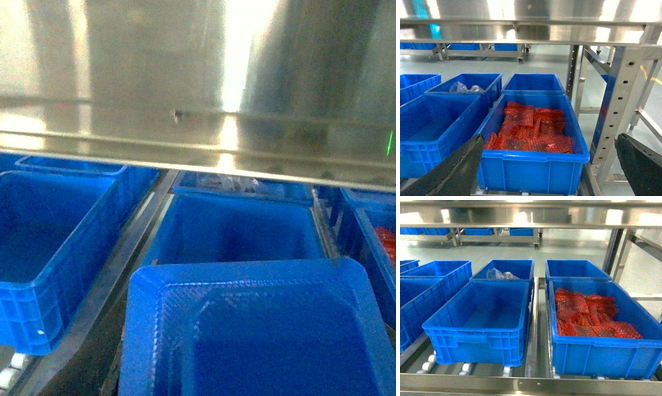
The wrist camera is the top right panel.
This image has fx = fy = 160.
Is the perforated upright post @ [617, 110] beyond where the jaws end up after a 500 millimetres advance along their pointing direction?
No.
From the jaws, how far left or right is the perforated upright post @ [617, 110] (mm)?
Right by 232 millimetres.
